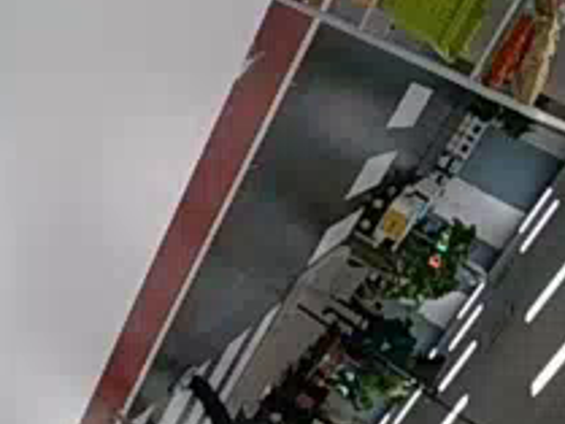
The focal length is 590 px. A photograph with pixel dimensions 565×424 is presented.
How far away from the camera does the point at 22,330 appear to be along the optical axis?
45.7 centimetres

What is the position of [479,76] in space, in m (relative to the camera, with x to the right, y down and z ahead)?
(0.442, -0.308, 1.411)

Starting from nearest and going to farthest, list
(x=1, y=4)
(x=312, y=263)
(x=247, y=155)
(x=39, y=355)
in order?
1. (x=1, y=4)
2. (x=39, y=355)
3. (x=247, y=155)
4. (x=312, y=263)

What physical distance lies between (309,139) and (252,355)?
135.18 inches

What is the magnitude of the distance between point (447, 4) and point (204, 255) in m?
2.432

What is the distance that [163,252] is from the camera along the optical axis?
2.973 m

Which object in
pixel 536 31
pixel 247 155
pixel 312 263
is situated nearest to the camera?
pixel 536 31

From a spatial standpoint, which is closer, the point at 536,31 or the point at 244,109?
the point at 536,31

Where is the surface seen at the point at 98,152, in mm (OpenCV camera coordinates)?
(-136, -44, 418)

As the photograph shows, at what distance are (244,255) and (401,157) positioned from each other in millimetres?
4733

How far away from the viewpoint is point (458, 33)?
139.7cm

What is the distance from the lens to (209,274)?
149.93 inches

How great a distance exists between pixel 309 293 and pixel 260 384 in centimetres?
154.4

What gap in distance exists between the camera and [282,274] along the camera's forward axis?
5.786 metres

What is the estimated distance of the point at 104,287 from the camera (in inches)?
21.54

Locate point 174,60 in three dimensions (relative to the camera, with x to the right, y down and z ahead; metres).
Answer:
(-0.084, -0.116, 0.444)

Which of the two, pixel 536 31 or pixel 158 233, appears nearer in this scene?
pixel 158 233

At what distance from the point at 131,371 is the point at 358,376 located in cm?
718.0

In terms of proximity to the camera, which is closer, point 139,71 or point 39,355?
point 139,71

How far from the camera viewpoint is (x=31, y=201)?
377 mm

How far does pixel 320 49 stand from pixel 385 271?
590.7 centimetres

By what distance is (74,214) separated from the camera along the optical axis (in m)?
0.433

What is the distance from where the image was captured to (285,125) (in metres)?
3.562
